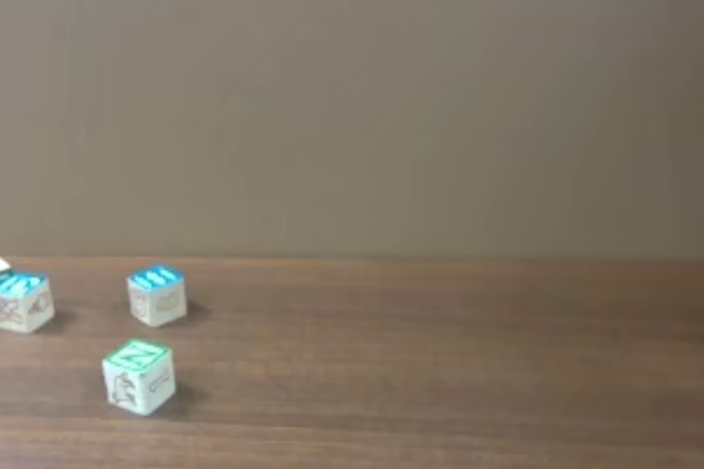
**Question:** To find the pale cube at column 141, row 362 in a copy of this photo rotated 180 degrees, should you look on the right or left?
**Answer:** Right.

**Question:** If the robot turned its wrist camera as little as possible so that the pale cube at column 141, row 362 just slipped out of view, would it turn left or right?
**Answer:** Right.

